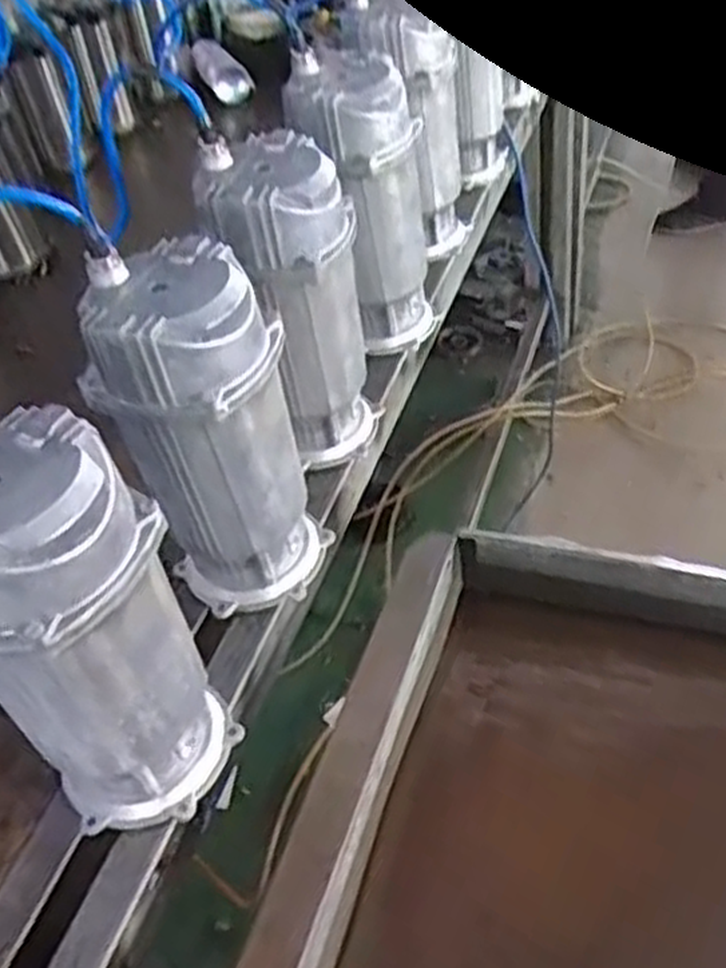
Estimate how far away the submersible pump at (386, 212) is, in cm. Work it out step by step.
Opposite edges: (306, 45), (415, 344)
Physical size ≈ 34.1 cm
Apparent size = √((415 − 306)² + (344 − 45)²) = 318 px
Focal length ≈ 910 px
Depth = focal length × physical size / apparent size = 910 × 34.1 / 318 = 97.6 cm
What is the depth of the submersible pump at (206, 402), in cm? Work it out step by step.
Opposite edges: (163, 240), (250, 612)
Physical size ≈ 30.7 cm
Apparent size = √((250 − 163)² + (612 − 240)²) = 382 px
Depth = focal length × physical size / apparent size = 910 × 30.7 / 382 = 73.1 cm
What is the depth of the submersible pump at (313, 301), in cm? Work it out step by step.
Opposite edges: (217, 137), (353, 454)
Physical size ≈ 32.3 cm
Apparent size = √((353 − 217)² + (454 − 137)²) = 345 px
Depth = focal length × physical size / apparent size = 910 × 32.3 / 345 = 85.2 cm
